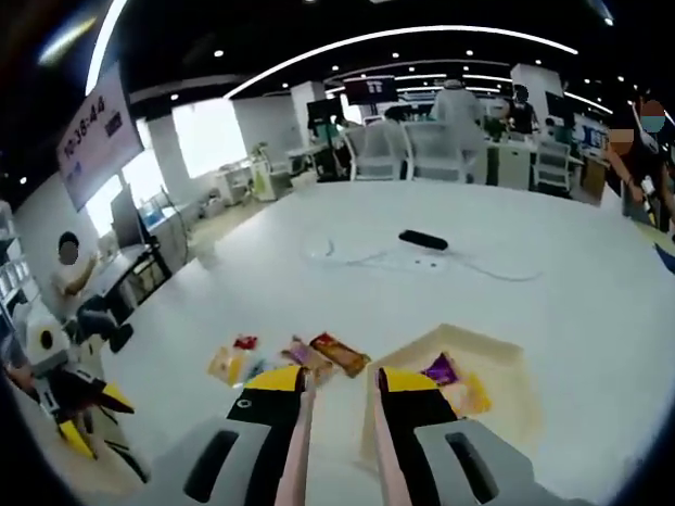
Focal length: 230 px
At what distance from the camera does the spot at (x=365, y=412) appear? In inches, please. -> 8.6 inches
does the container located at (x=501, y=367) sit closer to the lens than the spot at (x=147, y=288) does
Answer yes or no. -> Yes
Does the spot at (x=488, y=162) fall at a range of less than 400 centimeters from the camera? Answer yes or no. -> Yes
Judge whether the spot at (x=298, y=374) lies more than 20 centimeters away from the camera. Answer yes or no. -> No
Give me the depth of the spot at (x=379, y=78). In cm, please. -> 211.4 centimeters
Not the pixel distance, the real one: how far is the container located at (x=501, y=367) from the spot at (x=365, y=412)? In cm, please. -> 17.7 centimeters
